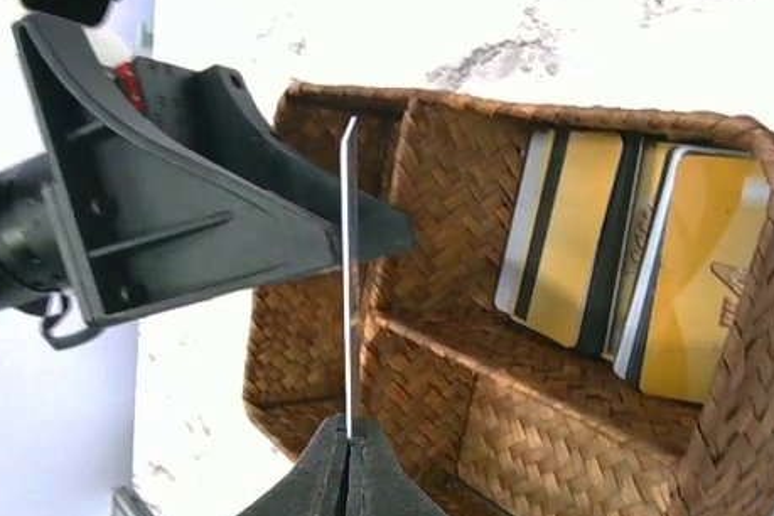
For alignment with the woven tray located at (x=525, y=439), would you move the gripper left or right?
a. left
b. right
b
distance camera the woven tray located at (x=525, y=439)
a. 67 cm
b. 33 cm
b
